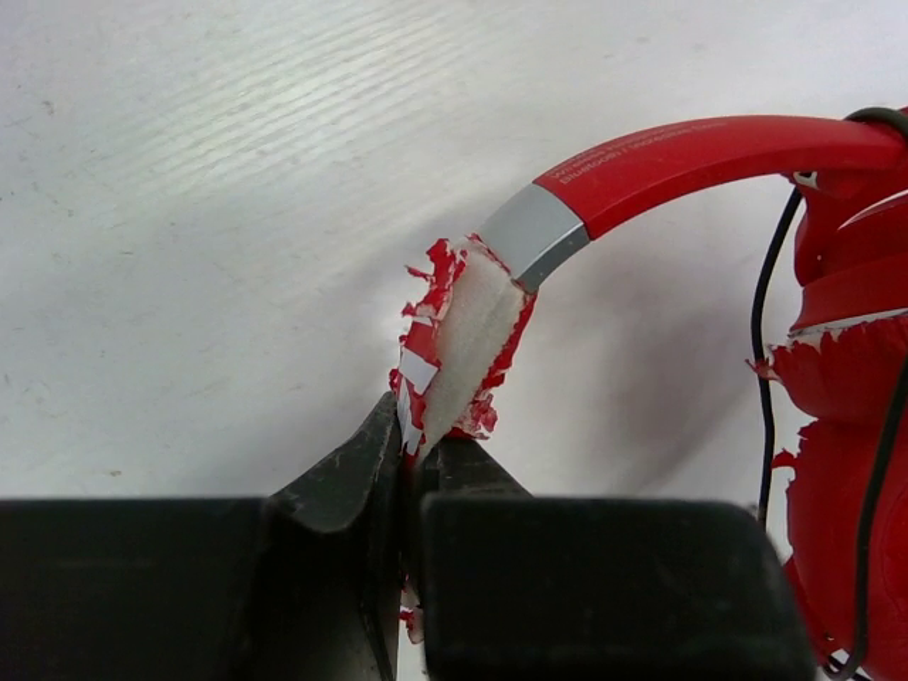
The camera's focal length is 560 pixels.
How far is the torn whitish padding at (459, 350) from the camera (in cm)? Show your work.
True size ~ 3.6 cm
Edges: (444, 434), (480, 241)
Size in the image = sqrt((480 - 444)**2 + (434 - 241)**2) = 196 px
Depth = focal length * true size / size in the image = 560 * 3.6 / 196 = 10.3 cm
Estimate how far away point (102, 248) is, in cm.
14.5
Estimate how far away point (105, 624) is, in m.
0.030
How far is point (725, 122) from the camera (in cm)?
10.2
